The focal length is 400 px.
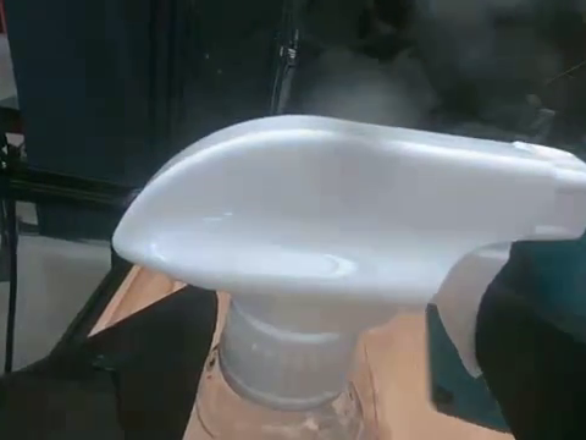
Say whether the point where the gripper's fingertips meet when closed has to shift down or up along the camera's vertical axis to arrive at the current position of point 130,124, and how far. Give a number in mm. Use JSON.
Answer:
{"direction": "up", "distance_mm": 140}

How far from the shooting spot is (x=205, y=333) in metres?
0.09

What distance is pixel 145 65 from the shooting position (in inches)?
17.79

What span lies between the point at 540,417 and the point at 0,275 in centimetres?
165.0

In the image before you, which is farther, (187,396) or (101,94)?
(101,94)

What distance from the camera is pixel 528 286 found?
0.480ft

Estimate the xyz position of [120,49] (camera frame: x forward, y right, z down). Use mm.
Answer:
(459, -200, -197)

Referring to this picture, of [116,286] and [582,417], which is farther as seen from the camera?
[116,286]

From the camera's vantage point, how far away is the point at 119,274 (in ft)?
1.43

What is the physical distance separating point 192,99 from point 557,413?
1.585 feet

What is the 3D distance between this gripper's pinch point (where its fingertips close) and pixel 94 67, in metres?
0.50

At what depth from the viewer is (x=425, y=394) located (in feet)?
1.19

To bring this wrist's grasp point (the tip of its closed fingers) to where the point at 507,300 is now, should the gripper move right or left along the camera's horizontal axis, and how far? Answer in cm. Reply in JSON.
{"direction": "right", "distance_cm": 3.4}

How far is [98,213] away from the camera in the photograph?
525mm

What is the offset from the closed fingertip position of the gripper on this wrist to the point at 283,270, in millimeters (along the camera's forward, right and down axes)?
(-32, -15, -9)

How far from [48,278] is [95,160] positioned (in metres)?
1.01

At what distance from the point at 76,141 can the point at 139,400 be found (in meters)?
0.58

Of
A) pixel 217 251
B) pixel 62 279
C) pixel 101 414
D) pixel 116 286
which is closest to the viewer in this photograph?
pixel 101 414

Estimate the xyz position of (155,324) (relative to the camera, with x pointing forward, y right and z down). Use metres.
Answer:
(0.072, -0.025, 0.019)

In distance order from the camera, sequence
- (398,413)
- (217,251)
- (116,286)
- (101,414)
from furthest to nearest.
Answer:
(116,286) → (398,413) → (217,251) → (101,414)

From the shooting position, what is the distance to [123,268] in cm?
44.4

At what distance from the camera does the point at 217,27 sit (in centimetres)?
44.4

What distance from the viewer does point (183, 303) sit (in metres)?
0.08

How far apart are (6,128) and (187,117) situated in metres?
0.25

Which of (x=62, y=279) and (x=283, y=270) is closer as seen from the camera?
(x=283, y=270)

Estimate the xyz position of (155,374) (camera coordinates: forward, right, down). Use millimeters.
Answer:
(68, -24, 27)

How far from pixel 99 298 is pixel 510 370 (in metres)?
0.40
